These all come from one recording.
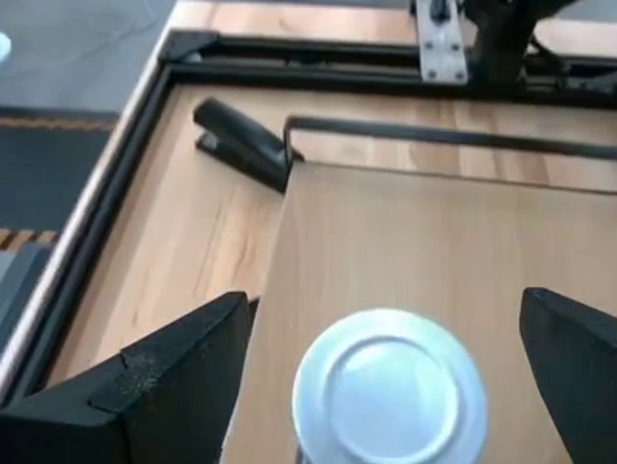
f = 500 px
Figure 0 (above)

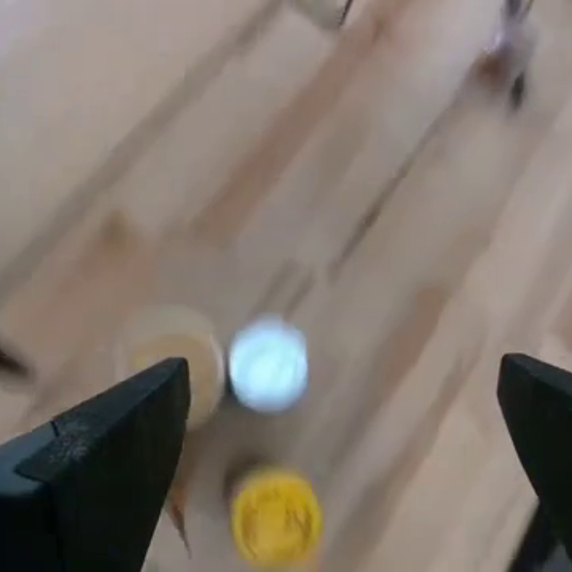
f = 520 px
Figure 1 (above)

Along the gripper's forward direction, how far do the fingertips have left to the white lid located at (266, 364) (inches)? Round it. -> about 6 inches
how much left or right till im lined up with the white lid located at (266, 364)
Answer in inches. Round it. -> left by 1 inch
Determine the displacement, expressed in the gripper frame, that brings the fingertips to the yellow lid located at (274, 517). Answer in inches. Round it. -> left by 1 inch, then down by 6 inches, then forward by 4 inches
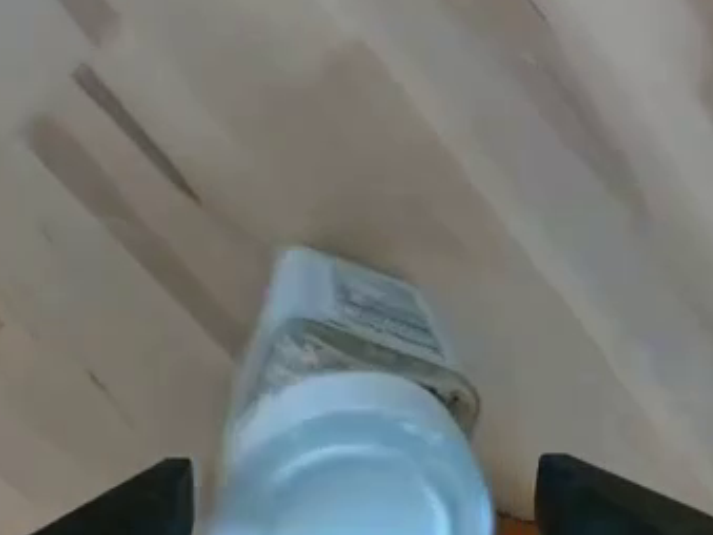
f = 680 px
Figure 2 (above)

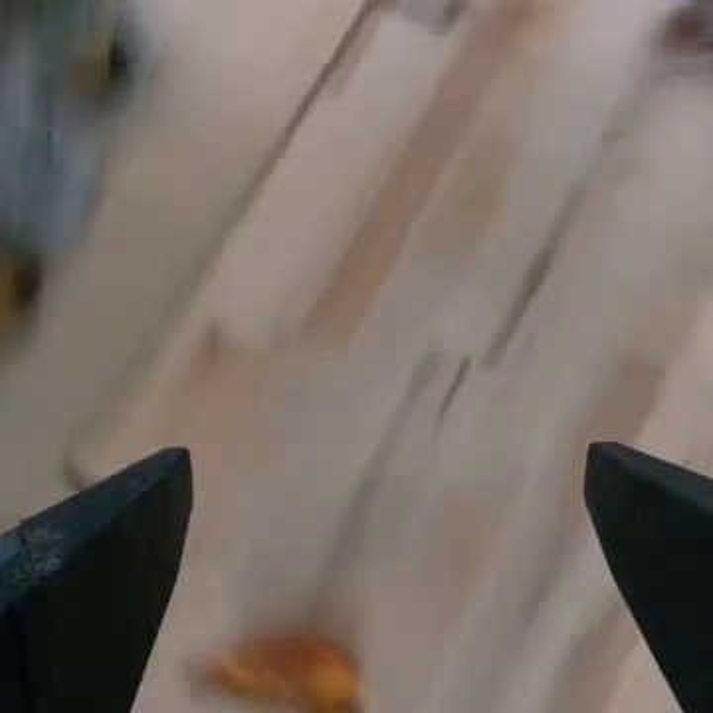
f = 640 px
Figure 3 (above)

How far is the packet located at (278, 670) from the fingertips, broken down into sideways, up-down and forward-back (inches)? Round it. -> left by 1 inch, then down by 10 inches, then forward by 8 inches
